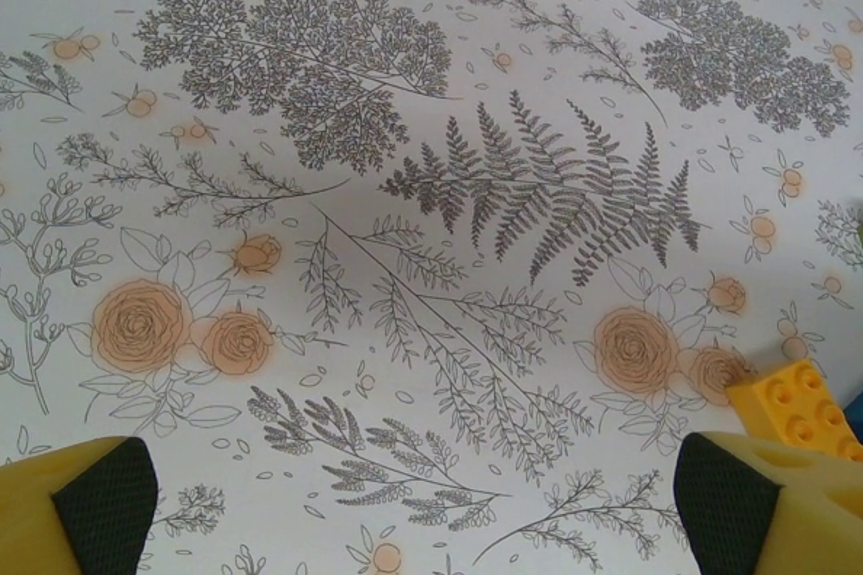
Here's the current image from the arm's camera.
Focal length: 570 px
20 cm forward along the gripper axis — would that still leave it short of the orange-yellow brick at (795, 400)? no
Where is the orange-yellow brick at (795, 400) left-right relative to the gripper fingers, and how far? 16.3 cm right
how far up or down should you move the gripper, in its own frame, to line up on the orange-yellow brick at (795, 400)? 8.6 cm down
